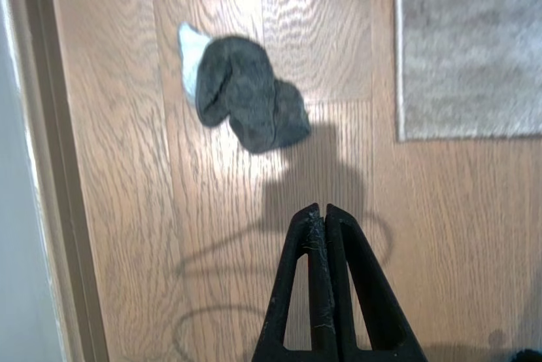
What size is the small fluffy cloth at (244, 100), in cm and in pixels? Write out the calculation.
True size ~ 13.8 cm
Edge pixels: (204, 51), (283, 147)
Apparent size = sqrt((283 - 204)**2 + (147 - 51)**2) = 124 px
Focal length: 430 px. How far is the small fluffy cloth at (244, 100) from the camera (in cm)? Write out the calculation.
Depth = focal length * true size / apparent size = 430 * 13.8 / 124 = 47.9 cm
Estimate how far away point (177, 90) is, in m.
0.52
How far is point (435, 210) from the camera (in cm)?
55.0
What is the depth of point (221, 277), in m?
0.57
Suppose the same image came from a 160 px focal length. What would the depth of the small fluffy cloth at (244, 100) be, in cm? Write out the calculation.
Depth = focal length * true size / apparent size = 160 * 13.8 / 124 = 17.8 cm
